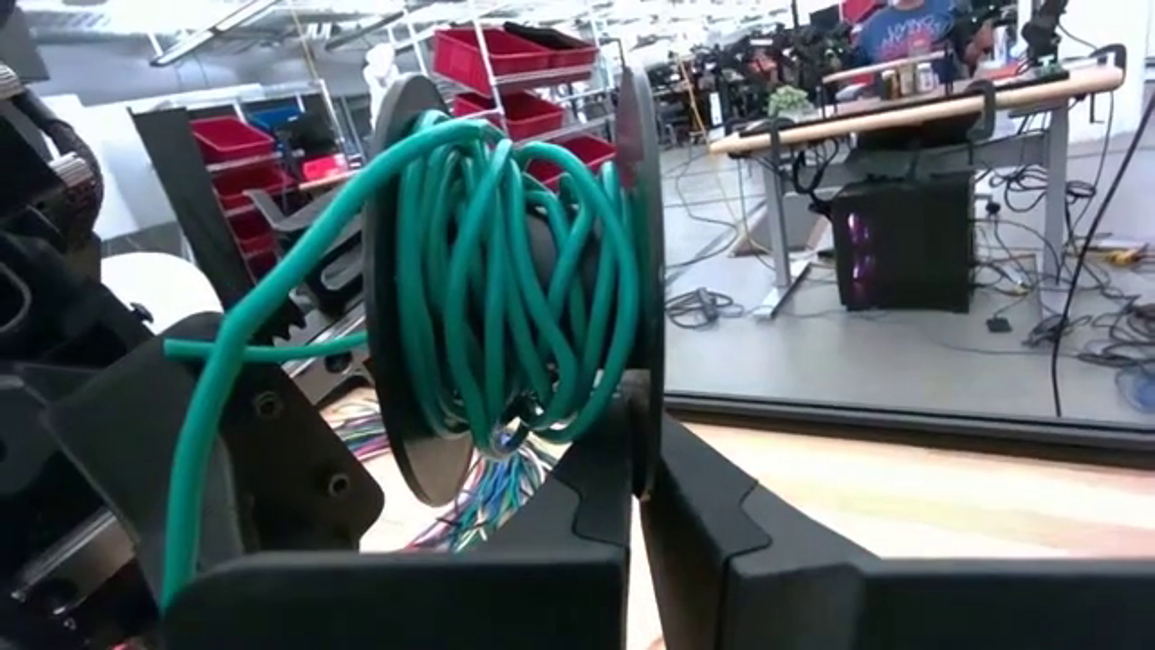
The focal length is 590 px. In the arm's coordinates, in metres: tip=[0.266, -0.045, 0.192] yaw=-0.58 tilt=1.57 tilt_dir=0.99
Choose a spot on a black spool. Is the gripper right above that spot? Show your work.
Black spool: at (621, 199)
Where the gripper would land: (636, 427)
Offset right in the image ≈ 0.008 m, after correcting for the viewing angle (in raw pixels, the point is left of the landing spot)
Offset up in the image ≈ -0.002 m
Image right, in the arm's axes = (cos(yaw), sin(yaw)) = (cos(-0.58), sin(-0.58)) = (0.836, -0.548)
Image up, in the arm's axes = (-sin(yaw), cos(yaw)) = (0.548, 0.836)
Move = offset right · image right + offset up · image up = 0.008 · (0.836, -0.548) + (-0.002) · (0.548, 0.836) = (0.006, -0.006) m
Goal = tip + move = (0.266, -0.045) + (0.006, -0.006) = (0.272, -0.051) m
Distance to move = √(0.006² + (-0.006)²) = 0.008 m
Lined up (within 0.02 m)? 0.008 < 0.02, so yes
